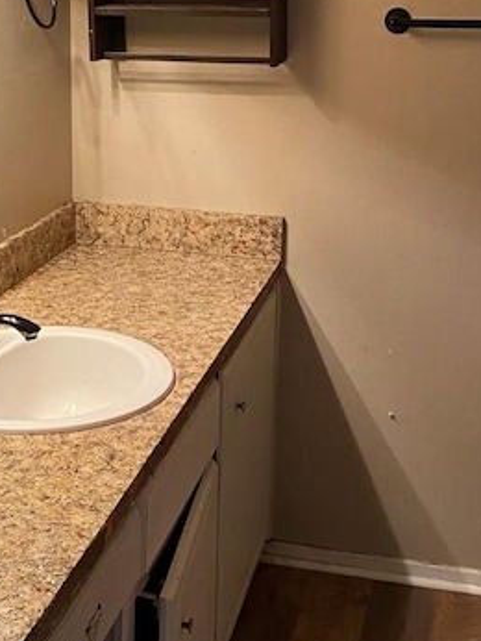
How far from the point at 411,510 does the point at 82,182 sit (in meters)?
1.10

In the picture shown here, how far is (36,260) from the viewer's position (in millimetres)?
2388

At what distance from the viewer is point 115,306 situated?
218 cm

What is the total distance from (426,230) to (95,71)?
0.84 metres

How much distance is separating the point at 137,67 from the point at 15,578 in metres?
1.44

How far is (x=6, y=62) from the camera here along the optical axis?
7.11 ft

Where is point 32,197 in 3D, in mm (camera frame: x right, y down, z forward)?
(-453, -267, 2373)

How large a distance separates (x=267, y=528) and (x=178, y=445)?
962 mm

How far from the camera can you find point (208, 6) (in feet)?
7.56

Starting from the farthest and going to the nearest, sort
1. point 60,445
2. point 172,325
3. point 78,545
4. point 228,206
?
point 228,206, point 172,325, point 60,445, point 78,545

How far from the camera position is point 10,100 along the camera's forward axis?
2203 millimetres

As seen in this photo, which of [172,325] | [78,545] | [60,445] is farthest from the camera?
[172,325]

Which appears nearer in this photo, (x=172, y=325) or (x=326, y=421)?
(x=172, y=325)

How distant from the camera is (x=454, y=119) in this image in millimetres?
2375

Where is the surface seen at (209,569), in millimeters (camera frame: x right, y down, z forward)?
(-57, 445, 2094)

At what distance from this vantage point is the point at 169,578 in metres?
1.76

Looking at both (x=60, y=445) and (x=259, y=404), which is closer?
(x=60, y=445)

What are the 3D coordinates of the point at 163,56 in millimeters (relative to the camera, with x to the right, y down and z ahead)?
(-171, -587, 2405)

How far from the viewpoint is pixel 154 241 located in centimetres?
258

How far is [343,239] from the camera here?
2.52 meters

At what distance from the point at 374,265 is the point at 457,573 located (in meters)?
0.77

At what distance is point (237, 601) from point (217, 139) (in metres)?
0.99

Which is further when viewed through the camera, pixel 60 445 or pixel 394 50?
pixel 394 50
